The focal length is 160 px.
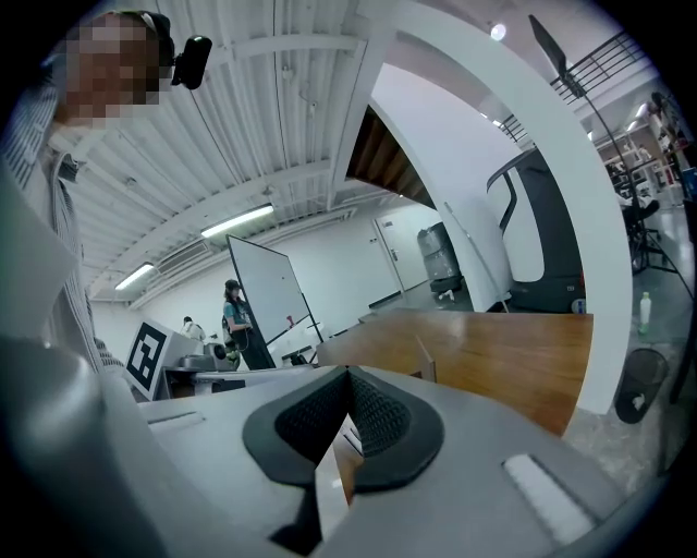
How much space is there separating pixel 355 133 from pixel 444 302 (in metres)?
2.301

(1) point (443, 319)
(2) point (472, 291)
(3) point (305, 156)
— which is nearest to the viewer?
(1) point (443, 319)

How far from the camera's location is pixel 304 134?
151.8 centimetres

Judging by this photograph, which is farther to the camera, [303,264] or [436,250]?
[303,264]

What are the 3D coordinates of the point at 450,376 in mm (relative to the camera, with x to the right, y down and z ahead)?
(219, 208, 294)

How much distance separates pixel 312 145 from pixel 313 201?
125.7 centimetres

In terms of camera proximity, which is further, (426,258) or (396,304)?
(396,304)

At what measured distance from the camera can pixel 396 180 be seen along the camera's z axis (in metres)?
2.474

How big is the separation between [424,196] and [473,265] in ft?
7.282

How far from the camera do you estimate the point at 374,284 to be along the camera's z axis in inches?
142.94

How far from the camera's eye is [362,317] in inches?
137.93

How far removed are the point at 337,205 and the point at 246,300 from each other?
2677mm

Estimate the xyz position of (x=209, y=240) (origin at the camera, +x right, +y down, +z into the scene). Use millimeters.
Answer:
(-2669, -771, 2542)

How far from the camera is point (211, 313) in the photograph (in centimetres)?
282.1

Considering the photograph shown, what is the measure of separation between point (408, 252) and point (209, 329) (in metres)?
4.835

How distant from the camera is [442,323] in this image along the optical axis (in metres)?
0.567

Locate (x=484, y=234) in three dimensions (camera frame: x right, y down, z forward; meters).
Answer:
(1.072, -0.365, 1.070)

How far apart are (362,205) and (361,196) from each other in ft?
2.366

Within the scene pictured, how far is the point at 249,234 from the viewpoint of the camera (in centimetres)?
316.2

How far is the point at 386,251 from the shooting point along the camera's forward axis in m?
3.734

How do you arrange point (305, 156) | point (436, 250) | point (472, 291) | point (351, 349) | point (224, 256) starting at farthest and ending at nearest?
1. point (224, 256)
2. point (436, 250)
3. point (305, 156)
4. point (472, 291)
5. point (351, 349)

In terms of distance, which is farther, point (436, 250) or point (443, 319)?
point (436, 250)

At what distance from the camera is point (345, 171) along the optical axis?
7.153 ft
